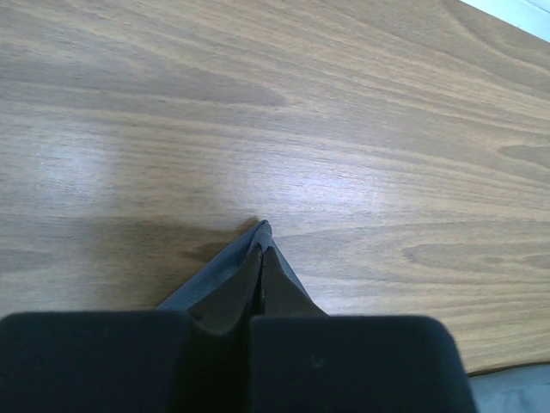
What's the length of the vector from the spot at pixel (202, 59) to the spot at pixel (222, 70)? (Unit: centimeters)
0.9 centimetres
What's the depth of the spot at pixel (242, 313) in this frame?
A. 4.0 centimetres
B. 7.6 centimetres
B.
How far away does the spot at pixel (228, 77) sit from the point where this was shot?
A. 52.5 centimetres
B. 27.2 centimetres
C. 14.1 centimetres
C.
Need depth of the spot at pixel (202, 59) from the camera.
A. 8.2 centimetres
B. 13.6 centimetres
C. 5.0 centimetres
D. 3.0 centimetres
B.
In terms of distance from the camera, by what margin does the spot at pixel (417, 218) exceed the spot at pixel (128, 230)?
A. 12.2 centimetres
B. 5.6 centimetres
B.
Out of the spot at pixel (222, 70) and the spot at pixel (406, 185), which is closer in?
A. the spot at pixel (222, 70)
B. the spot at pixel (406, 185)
A.
